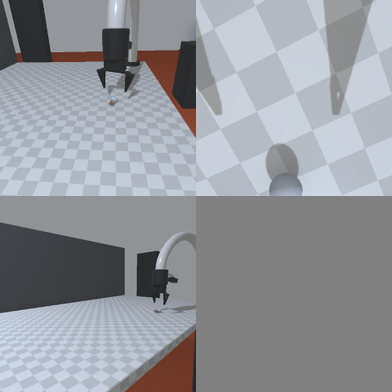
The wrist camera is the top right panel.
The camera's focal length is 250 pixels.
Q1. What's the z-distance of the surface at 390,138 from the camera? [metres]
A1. About 0.170 m.

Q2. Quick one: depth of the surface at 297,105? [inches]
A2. About 6.4 in.

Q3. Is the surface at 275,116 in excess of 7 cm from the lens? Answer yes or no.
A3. Yes.

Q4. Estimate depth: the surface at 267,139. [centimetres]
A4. About 16.5 cm.

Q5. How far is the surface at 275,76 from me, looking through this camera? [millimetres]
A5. About 159 mm.

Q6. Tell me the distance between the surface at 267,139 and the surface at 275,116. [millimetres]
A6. About 17 mm.

